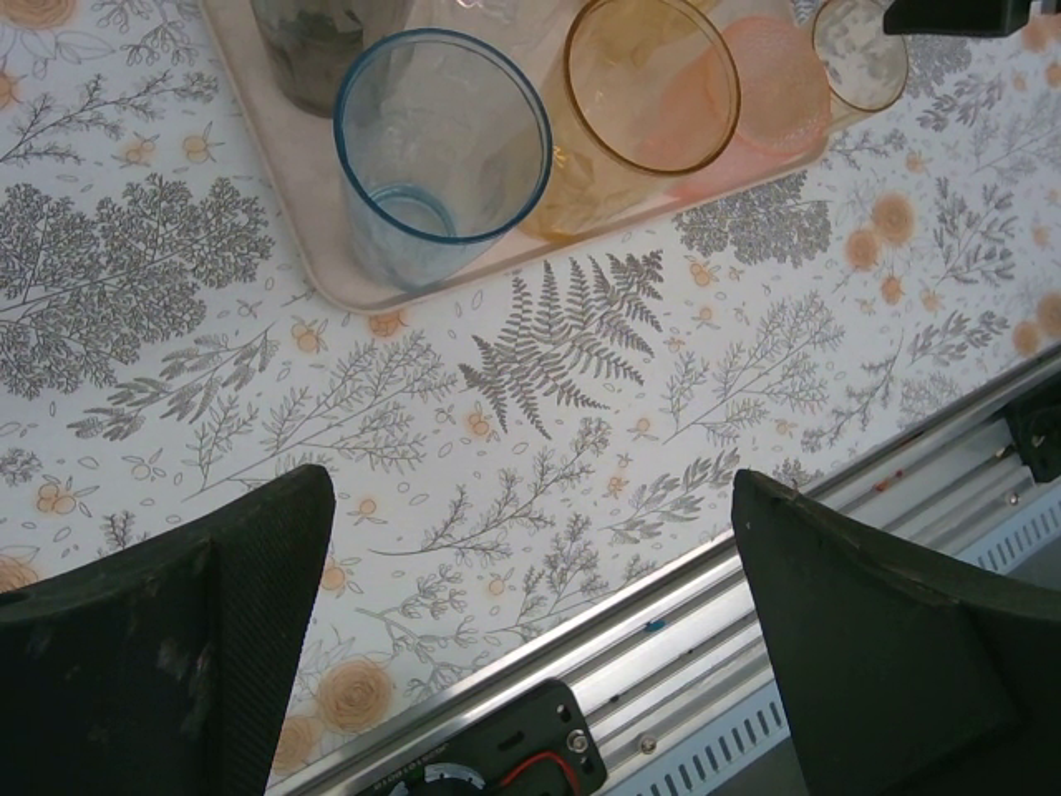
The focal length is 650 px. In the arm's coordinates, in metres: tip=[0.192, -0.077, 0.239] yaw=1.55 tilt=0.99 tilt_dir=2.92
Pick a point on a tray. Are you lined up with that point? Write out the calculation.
Tray: pixel (295, 145)
Going straight down, the gripper lands at: (415, 465)
Error right in the picture ≈ -0.071 m
Error up in the picture ≈ 0.179 m
Picture right, in the arm's axes = (cos(yaw), sin(yaw)) = (cos(1.55), sin(1.55)) = (0.021, 1.000)
Picture up, in the arm's axes = (-sin(yaw), cos(yaw)) = (-1.000, 0.021)
Move = error right × picture right + error up × picture up = -0.071 × (0.021, 1.000) + 0.179 × (-1.000, 0.021) = (-0.180, -0.067) m
New position = tip + move = (0.192, -0.077) + (-0.180, -0.067) = (0.012, -0.144) m
Distance to move = √((-0.180)² + (-0.067)²) = 0.192 m
Lined up (within 0.02 m)? 0.192 ≥ 0.02, so no
